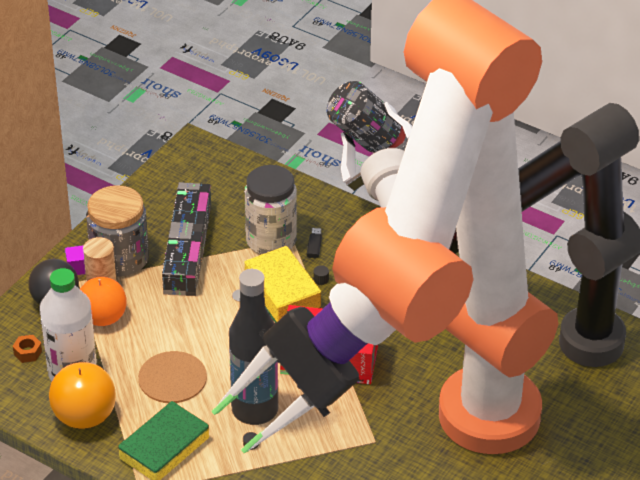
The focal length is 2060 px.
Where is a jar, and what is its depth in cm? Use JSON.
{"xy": [270, 209], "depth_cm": 274.9}
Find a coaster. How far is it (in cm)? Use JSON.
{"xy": [172, 377], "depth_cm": 264.4}
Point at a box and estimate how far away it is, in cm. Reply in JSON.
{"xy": [186, 239], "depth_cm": 277.9}
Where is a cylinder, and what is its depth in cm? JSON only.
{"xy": [99, 259], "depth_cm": 270.1}
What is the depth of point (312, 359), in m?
2.130
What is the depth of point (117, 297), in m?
2.684
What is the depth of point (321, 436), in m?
2.577
